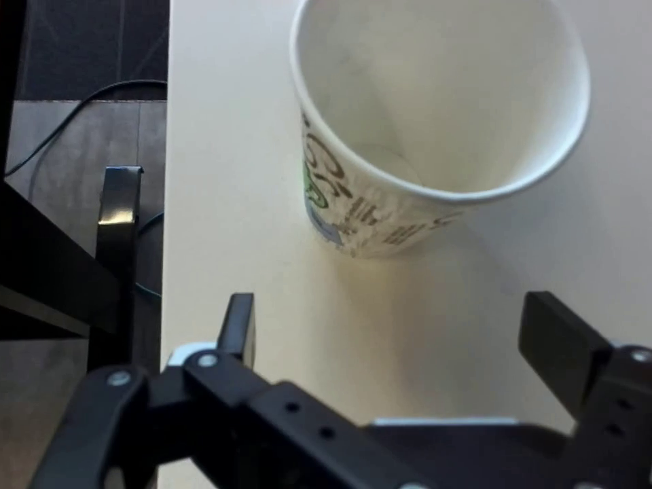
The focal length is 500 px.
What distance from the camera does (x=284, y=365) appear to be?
226mm

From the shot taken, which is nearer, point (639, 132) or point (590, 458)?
point (590, 458)

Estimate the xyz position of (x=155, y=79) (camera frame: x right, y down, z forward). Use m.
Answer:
(-0.441, -0.425, 1.265)

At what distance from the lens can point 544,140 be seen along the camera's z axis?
0.163 m

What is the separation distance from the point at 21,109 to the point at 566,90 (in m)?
1.357

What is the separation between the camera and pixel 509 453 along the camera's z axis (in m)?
0.087

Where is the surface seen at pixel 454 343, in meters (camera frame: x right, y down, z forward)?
(0.060, 0.047, 0.240)

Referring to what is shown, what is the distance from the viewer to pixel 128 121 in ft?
3.989

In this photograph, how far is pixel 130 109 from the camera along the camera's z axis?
1.227 metres

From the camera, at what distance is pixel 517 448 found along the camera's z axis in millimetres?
88

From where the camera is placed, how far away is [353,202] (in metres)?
0.163

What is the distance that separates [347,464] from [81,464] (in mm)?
42

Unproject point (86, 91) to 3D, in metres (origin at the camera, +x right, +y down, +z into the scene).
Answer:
(-0.606, -0.387, 1.229)

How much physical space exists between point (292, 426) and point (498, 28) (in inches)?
5.94

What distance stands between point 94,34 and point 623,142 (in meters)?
1.357

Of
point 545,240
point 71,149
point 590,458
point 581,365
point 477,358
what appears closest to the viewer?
point 590,458

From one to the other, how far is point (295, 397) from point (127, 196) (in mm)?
1032

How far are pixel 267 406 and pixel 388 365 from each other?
0.498 feet

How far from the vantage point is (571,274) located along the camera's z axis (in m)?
0.258

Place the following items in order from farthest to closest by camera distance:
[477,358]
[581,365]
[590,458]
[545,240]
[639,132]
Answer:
[639,132] > [545,240] > [477,358] > [581,365] > [590,458]

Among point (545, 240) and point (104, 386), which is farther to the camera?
point (545, 240)

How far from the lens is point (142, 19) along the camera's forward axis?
4.319ft

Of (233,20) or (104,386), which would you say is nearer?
(104,386)
